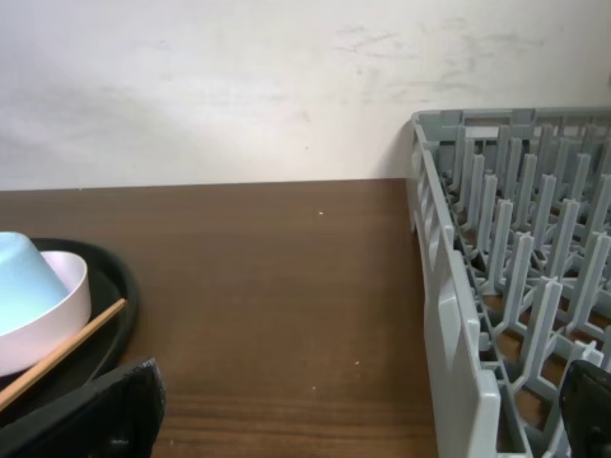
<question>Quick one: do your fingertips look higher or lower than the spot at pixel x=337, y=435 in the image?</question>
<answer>higher</answer>
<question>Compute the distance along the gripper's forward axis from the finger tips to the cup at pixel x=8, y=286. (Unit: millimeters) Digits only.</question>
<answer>185</answer>
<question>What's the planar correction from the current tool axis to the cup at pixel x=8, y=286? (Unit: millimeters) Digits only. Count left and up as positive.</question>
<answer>261, -96</answer>
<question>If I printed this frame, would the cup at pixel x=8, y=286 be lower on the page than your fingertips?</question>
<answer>no</answer>
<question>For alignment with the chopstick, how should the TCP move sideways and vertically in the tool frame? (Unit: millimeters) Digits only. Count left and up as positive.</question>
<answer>245, -154</answer>
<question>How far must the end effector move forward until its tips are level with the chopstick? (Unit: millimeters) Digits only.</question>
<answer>133</answer>
